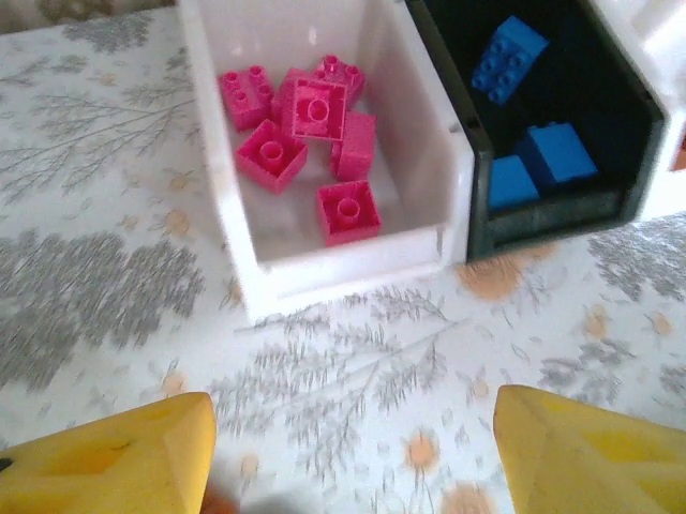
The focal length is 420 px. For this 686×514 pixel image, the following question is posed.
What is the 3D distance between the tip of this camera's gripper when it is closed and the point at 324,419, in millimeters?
140

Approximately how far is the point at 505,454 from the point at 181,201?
22.8cm

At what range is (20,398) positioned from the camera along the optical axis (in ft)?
0.68

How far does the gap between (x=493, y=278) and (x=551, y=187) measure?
0.221 ft

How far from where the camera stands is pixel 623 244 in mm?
287

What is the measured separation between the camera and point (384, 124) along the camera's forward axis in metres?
0.27

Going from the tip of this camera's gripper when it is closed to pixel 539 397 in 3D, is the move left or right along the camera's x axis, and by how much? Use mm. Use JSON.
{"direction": "right", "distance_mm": 37}

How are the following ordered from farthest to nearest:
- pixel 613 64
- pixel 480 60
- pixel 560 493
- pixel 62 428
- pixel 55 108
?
pixel 480 60
pixel 55 108
pixel 613 64
pixel 62 428
pixel 560 493

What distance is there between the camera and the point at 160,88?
0.931 feet

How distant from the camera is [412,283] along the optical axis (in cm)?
25.7

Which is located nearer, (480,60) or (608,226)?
(608,226)

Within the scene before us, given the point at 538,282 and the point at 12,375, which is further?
the point at 538,282

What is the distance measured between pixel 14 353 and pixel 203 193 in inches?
5.14

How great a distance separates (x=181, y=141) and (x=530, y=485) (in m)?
0.27

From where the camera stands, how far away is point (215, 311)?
0.23 metres

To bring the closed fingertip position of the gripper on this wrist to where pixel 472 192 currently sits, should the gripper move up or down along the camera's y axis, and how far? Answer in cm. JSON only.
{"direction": "up", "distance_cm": 6.8}

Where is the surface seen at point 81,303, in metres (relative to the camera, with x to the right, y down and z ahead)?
(-0.145, 0.025, 0.227)

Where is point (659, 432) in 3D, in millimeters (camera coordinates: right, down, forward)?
(52, 29, 68)

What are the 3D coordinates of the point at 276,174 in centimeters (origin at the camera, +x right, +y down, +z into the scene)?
(-4.3, -5.1, 25.5)

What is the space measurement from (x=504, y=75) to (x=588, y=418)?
0.915ft

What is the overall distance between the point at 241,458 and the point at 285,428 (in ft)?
0.08

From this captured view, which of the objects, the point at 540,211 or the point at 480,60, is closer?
the point at 540,211

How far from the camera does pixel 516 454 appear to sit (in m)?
0.08

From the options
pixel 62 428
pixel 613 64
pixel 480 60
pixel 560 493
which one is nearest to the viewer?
pixel 560 493

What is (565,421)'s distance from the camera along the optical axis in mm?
73

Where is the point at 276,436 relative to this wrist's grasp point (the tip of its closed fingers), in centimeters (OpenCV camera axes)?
(-3.9, 5.9, 12.3)

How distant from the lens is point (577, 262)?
0.28 meters
